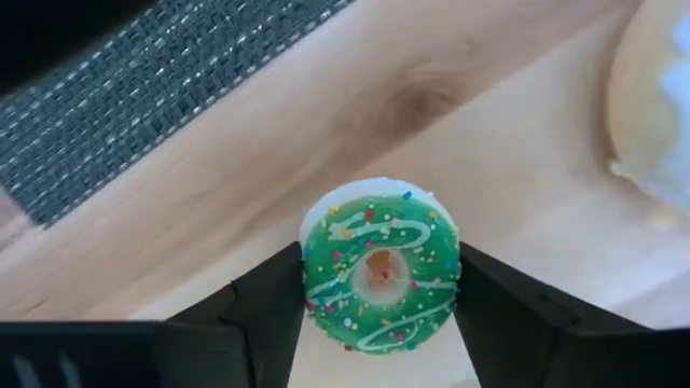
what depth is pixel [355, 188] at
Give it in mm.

That's 90 millimetres.

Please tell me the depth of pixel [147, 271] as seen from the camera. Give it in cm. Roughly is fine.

The camera is 12 centimetres from pixel [147, 271].

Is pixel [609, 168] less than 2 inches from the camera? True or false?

False.

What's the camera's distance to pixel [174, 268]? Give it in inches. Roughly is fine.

It's 5 inches away.

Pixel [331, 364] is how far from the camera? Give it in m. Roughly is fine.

The depth is 0.13 metres.

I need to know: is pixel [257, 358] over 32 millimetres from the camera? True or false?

True.

